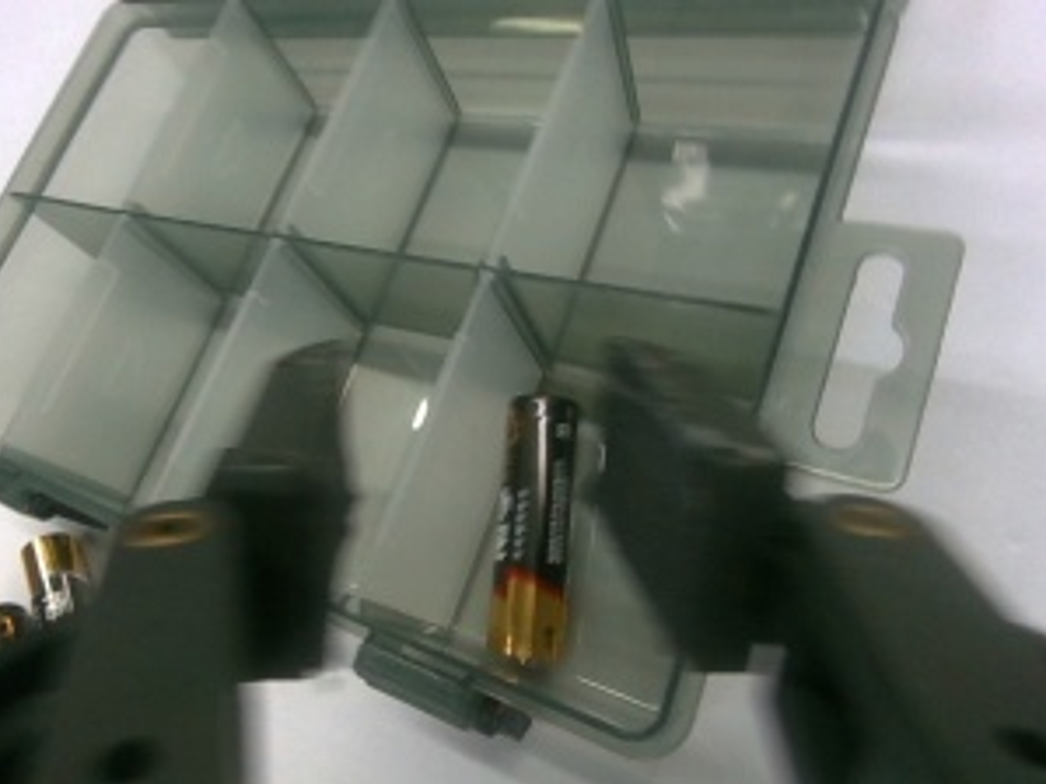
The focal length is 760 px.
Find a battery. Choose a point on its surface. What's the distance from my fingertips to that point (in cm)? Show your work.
Where the fingertips would meet: at (478, 464), depth: about 11.2 cm
Battery: at (529, 551), depth: about 14.4 cm
Ahead = object depth - fingertip depth = 14.4 - 11.2 = 3.2 cm
Right of the fingertips: about 1.2 cm
Down from the fingertips: about 1.8 cm
Straight-line distance = sqrt(ahead^2 + right^2 + down^2) = sqrt(3.2^2 + 1.2^2 + 1.8^2) = 3.9 cm
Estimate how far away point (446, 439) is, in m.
0.14
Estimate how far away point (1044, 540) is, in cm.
12.3
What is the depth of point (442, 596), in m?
0.15
